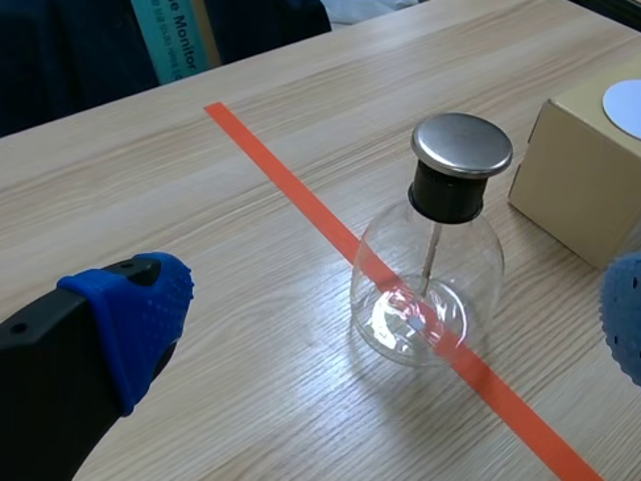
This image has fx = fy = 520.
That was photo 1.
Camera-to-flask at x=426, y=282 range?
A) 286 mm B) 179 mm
A
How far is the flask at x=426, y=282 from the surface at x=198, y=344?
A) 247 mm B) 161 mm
B
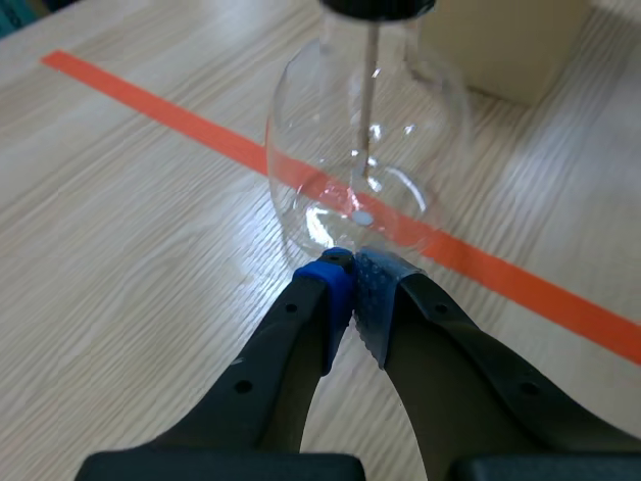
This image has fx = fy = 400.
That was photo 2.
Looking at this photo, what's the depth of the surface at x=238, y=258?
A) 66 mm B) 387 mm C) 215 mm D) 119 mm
C
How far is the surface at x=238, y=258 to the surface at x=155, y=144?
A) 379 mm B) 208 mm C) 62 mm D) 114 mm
D
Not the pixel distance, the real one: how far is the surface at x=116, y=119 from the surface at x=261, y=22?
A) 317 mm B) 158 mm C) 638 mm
B
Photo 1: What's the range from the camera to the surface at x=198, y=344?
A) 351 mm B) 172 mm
A
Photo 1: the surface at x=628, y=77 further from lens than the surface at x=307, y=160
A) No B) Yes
A
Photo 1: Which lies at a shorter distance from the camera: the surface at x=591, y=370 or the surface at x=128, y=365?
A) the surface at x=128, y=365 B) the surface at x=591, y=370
A
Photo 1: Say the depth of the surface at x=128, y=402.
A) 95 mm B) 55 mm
A
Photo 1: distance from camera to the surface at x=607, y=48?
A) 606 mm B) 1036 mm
A
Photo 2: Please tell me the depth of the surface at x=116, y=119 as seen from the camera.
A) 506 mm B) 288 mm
B
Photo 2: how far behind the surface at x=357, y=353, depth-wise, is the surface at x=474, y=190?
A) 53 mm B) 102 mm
A
